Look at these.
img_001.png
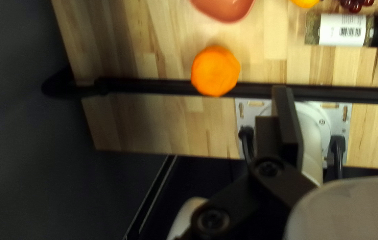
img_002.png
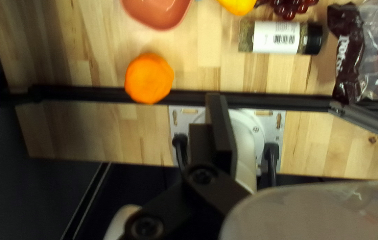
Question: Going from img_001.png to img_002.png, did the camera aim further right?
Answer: yes

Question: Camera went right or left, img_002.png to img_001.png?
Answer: left

